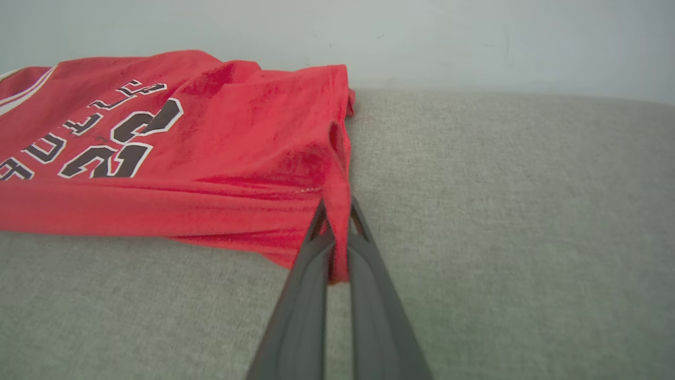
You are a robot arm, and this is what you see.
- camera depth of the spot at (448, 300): 12.6 cm
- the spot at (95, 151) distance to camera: 19.5 cm
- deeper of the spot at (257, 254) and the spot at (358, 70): The spot at (358, 70)
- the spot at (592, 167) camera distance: 17.0 cm
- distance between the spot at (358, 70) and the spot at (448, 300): 34.8 cm
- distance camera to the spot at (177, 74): 25.6 cm
